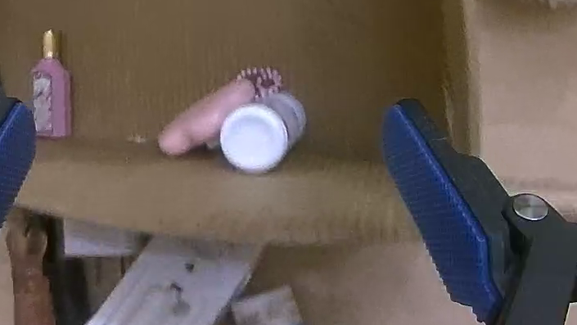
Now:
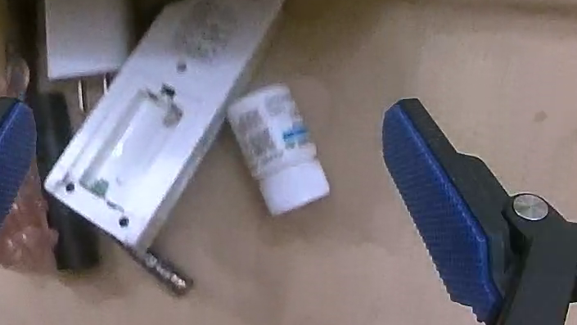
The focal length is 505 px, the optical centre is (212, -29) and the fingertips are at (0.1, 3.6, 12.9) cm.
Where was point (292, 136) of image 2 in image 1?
out of view
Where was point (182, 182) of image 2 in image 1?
out of view
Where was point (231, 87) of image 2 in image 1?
[235, 286]
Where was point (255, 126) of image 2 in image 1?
out of view
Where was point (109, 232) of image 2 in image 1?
out of view
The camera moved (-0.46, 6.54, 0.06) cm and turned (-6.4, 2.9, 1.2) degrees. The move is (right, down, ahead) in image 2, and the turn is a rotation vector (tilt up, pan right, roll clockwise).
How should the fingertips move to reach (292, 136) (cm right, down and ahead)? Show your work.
Same point in image 1: out of view, so can't triangulate
Depth: about 17.8 cm
Right of the camera: about 2.9 cm
Down from the camera: about 6.1 cm
Offset = (right, down, depth) - fingertips = (2.9, 6.1, 17.8) - (0.1, 3.6, 12.9) = (2.8, 2.5, 4.9) cm
Is that point where the fingertips would close? no
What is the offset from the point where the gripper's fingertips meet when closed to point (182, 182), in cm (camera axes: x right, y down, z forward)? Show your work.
Same point in image 1: out of view, so can't triangulate
Depth: about 17.8 cm
Right of the camera: about -1.1 cm
Down from the camera: about 7.9 cm
Offset = (right, down, depth) - fingertips = (-1.1, 7.9, 17.8) - (0.1, 3.6, 12.9) = (-1.2, 4.3, 4.9) cm
Is that point where the fingertips would close? no
